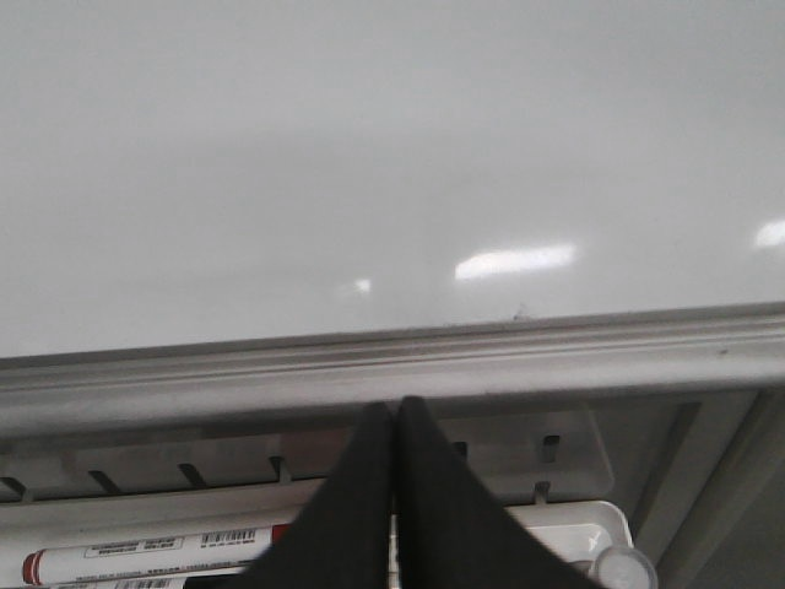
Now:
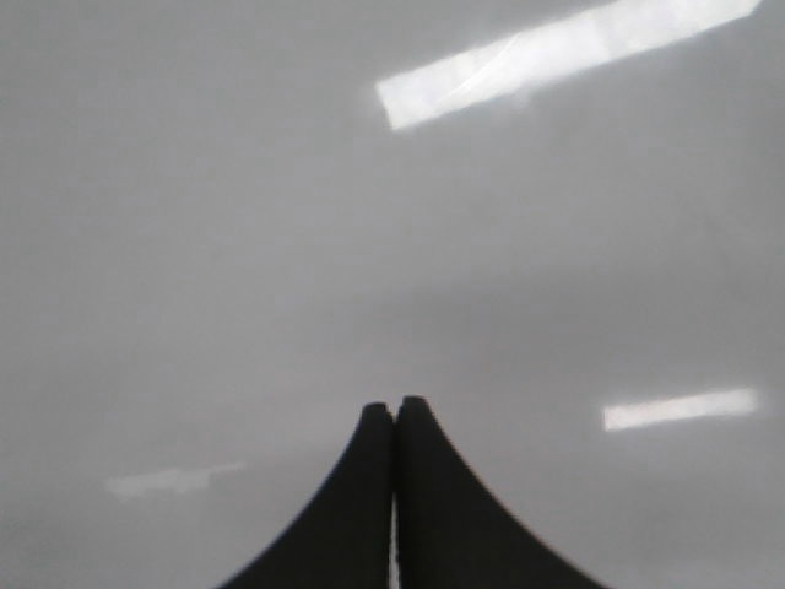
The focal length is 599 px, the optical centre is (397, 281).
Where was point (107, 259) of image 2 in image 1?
out of view
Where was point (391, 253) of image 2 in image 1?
out of view
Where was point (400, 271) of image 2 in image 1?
out of view
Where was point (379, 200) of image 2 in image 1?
out of view
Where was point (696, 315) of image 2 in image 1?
out of view
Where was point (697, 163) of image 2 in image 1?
out of view
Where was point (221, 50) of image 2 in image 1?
out of view
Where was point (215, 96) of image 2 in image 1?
out of view
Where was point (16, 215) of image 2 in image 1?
out of view
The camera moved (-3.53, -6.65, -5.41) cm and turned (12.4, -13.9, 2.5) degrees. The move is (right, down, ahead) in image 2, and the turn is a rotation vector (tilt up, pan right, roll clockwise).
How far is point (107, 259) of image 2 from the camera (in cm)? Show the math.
Match in image 1: out of view, so can't triangulate
Depth by eye ≈ 28.0 cm
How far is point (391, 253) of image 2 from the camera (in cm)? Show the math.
Match in image 1: out of view, so can't triangulate
Depth by eye ≈ 23.9 cm
